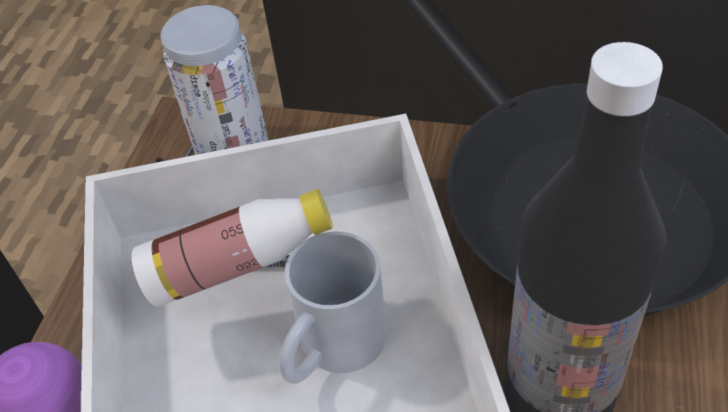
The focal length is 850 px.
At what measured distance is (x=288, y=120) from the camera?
804mm

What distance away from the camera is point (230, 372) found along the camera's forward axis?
627 mm

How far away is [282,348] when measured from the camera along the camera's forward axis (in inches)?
22.02

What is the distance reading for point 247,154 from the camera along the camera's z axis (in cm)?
67.8

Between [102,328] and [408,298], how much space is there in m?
0.228

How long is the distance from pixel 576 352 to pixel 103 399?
1.018ft

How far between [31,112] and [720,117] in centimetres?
147.3

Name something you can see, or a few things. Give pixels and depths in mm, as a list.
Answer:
- bottle (589, 250): 426 mm
- mug (334, 327): 573 mm
- jar (213, 79): 675 mm

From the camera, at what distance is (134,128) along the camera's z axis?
1.865 m

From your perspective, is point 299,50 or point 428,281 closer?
point 428,281

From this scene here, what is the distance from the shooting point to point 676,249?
668 millimetres

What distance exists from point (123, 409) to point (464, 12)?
678mm

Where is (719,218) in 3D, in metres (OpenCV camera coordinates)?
(0.284, 0.010, 0.676)

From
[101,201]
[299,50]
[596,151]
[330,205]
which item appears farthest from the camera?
[299,50]

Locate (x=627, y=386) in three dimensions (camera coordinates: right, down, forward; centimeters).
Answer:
(18.6, 12.8, 59.9)

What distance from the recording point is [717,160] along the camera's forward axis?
691mm

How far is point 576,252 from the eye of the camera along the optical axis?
16.89 inches
